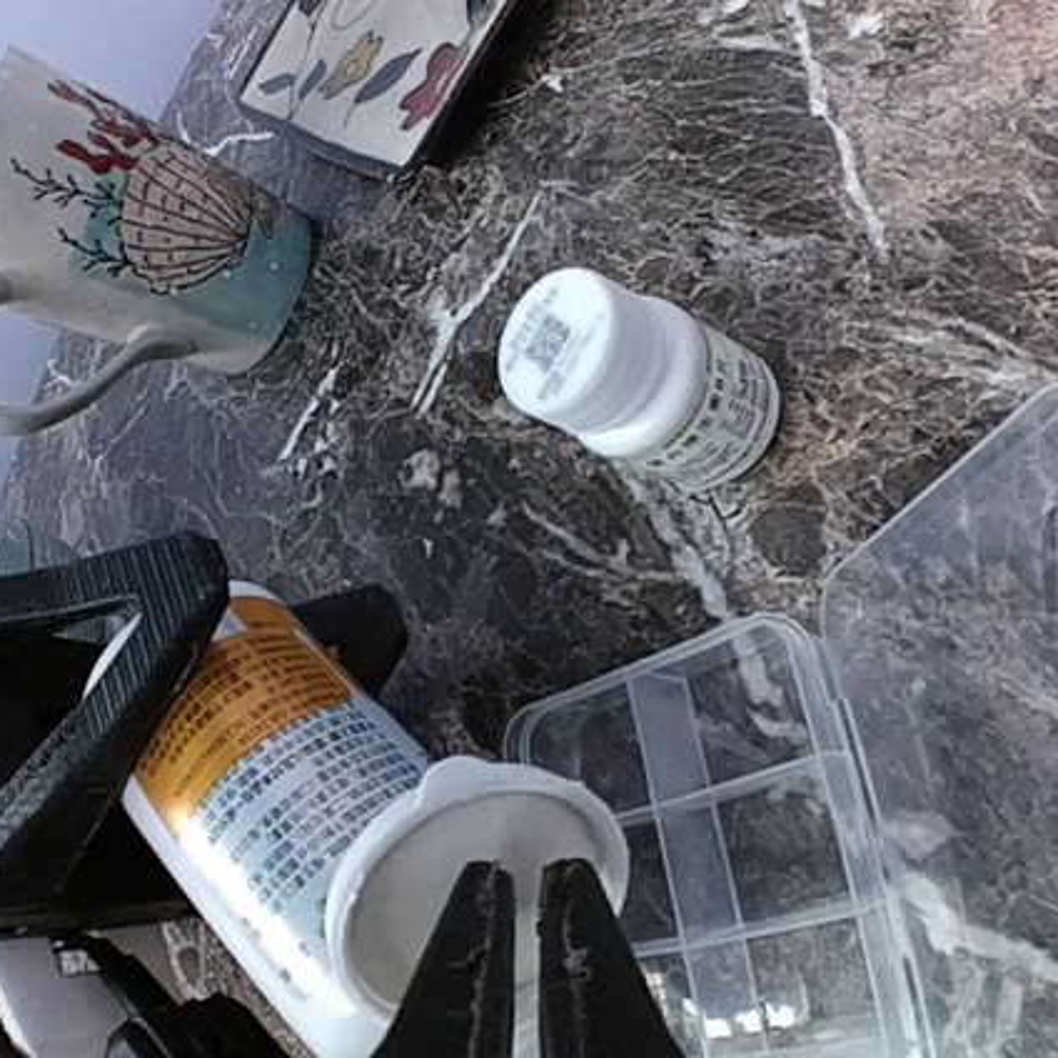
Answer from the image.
Which of the square floral plate located at <388, 23> and the small white-capped bottle located at <605, 360> is at the greater distance from the camera?
The square floral plate
Could a parallel gripper set to 4 cm close around the small white-capped bottle located at <605, 360>?
Yes
How far from the camera would you say the shell-patterned mug located at <78, 220> is? A rough figure will do.
24 cm
